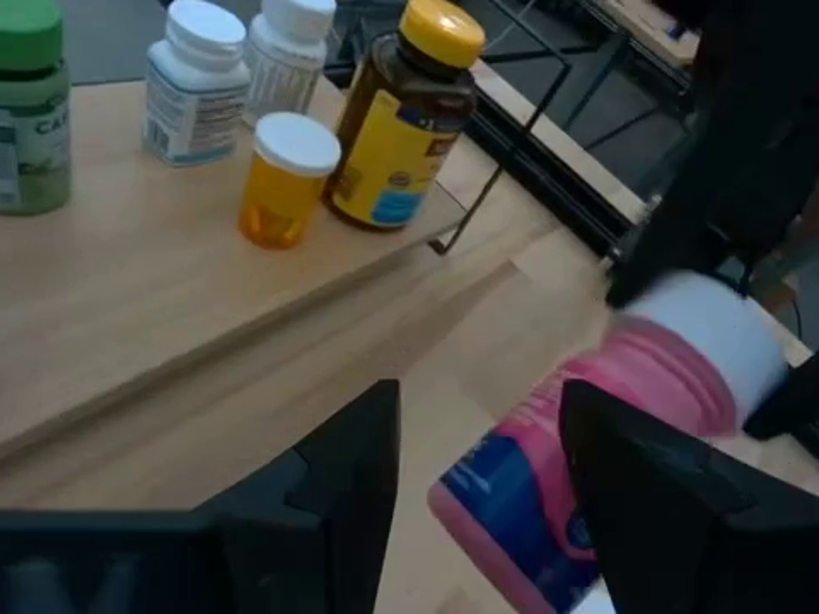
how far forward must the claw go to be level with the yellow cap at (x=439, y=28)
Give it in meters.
0.223
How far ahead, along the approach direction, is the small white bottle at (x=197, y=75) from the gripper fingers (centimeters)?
22.4
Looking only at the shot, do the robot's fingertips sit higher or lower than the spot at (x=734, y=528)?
higher
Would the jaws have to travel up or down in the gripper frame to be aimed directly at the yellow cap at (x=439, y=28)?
up
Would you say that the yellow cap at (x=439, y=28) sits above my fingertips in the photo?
yes
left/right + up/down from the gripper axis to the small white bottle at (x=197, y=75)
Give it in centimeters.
14.0 to the left; 7.4 up
